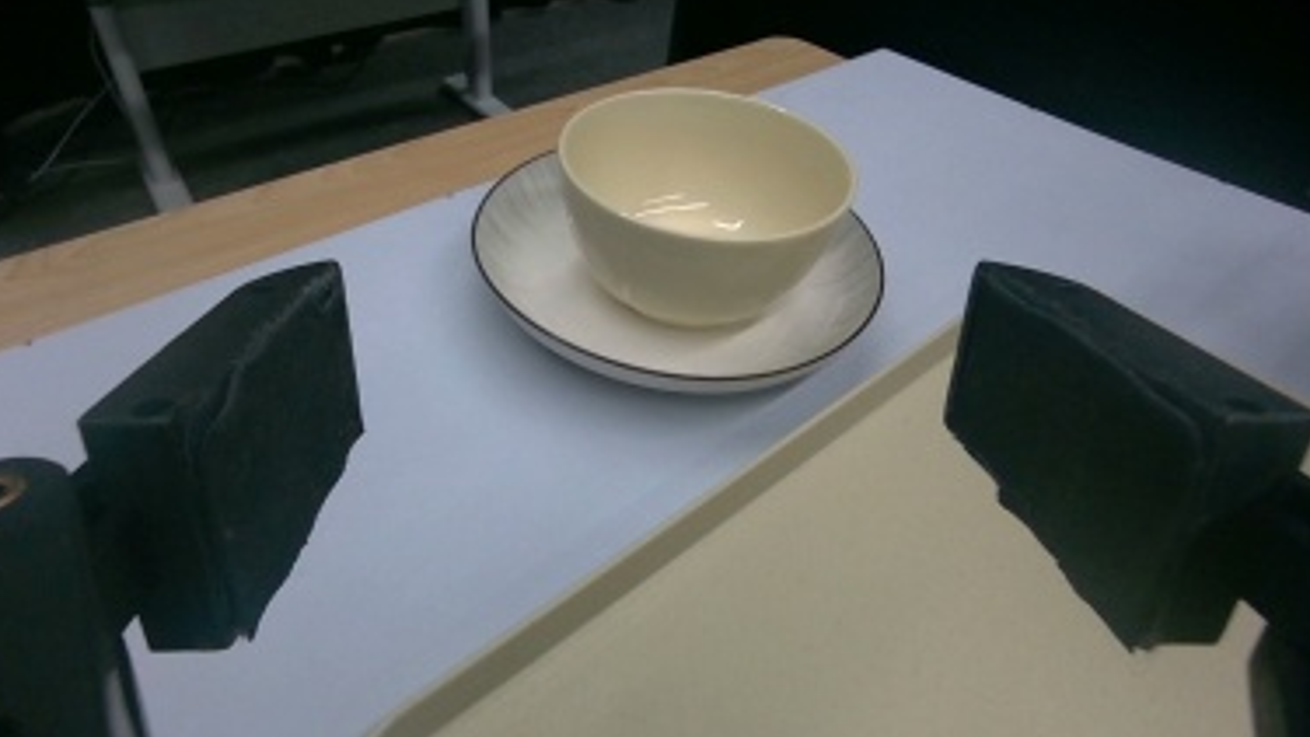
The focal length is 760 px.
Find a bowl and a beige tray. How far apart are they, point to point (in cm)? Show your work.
Bowl: at (710, 183), depth ≈ 36.5 cm
Beige tray: at (843, 619), depth ≈ 23.7 cm
Gap across the image ≈ 16.6 cm
Depth gap = 36.5 − 23.7 = 12.8 cm
Distance = √(gap across the image² + depth gap²) = √(16.6² + 12.8²) = 21.0 cm
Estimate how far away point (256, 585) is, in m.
0.07
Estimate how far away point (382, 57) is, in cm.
216.3
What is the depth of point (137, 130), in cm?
146.1
